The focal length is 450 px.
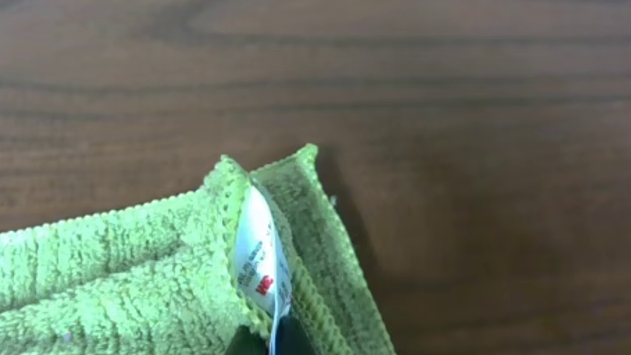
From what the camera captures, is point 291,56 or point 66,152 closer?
point 66,152

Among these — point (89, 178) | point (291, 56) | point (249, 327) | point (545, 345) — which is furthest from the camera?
point (291, 56)

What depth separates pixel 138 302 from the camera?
112 millimetres

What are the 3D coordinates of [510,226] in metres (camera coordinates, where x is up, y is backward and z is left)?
(-0.014, -0.139, -0.057)

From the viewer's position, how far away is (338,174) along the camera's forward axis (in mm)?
146

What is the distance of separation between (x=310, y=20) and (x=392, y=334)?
4.80 inches

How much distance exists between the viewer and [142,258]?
127 mm

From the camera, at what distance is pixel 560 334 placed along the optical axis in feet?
0.404

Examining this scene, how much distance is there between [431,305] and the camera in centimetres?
12.6

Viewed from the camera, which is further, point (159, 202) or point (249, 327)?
point (159, 202)

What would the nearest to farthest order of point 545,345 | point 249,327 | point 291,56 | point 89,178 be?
point 249,327 < point 545,345 < point 89,178 < point 291,56

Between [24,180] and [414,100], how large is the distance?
0.450ft

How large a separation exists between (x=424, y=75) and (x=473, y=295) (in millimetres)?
79

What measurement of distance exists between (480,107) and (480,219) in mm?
42

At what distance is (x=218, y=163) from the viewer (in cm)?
14.1

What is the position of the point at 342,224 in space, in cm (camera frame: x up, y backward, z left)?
(-1.4, -13.3, -0.8)

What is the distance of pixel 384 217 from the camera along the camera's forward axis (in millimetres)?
139

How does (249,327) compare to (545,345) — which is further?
(545,345)

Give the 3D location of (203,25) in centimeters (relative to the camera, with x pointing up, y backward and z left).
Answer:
(6.1, -18.0, 4.5)

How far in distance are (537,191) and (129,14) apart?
0.548 feet

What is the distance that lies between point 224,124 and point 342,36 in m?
0.058

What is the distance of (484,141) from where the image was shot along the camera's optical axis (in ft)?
0.502

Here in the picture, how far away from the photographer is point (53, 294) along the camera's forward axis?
0.394 feet
